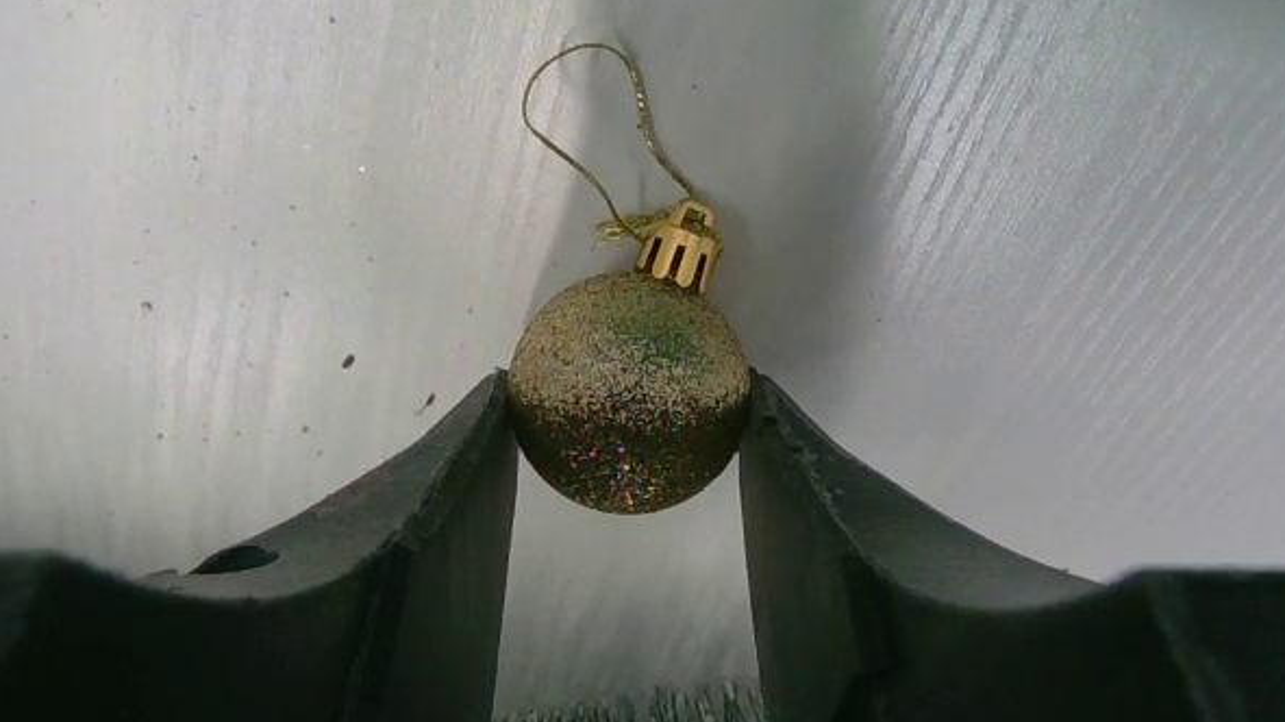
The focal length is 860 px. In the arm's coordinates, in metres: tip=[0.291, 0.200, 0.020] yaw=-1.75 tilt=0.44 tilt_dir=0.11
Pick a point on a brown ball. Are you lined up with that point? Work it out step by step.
Brown ball: at (627, 372)
Where the gripper would land: (633, 392)
Error right in the image ≈ 0.001 m
Error up in the image ≈ 0.016 m
Image right, in the arm's axes = (cos(yaw), sin(yaw)) = (cos(-1.75), sin(-1.75)) = (-0.178, -0.984)
Image up, in the arm's axes = (-sin(yaw), cos(yaw)) = (0.984, -0.178)
Move = error right × image right + error up × image up = 0.001 × (-0.178, -0.984) + 0.016 × (0.984, -0.178) = (0.016, -0.004) m
New position = tip + move = (0.291, 0.200) + (0.016, -0.004) = (0.307, 0.196) m
Length of the move = √(0.016² + (-0.004)²) = 0.016 m
Lined up (within 0.02 m)? 0.016 < 0.02, so yes
